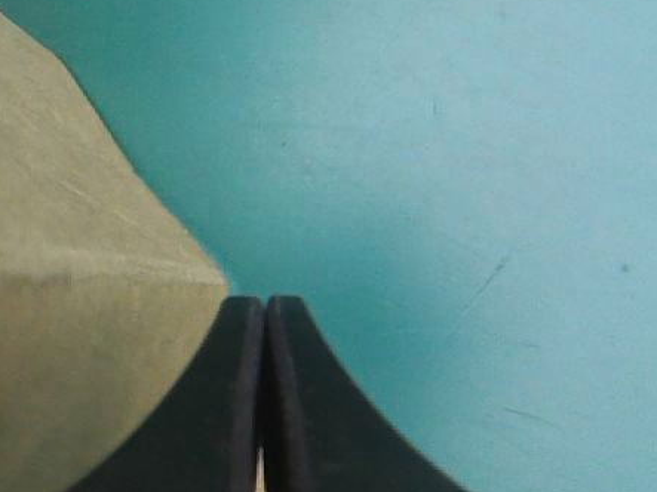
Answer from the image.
Do you know how far the fingertips are from the spot at (450,132)? Report lengths in metres. A rough figure will do.
The gap is 0.14 m.

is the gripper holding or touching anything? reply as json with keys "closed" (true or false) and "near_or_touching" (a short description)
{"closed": true, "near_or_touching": "a brown, boxy object on the left"}

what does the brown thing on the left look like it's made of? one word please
cardboard

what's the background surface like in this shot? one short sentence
it's a plain blue-green surface with a few dark scuffs and specks.

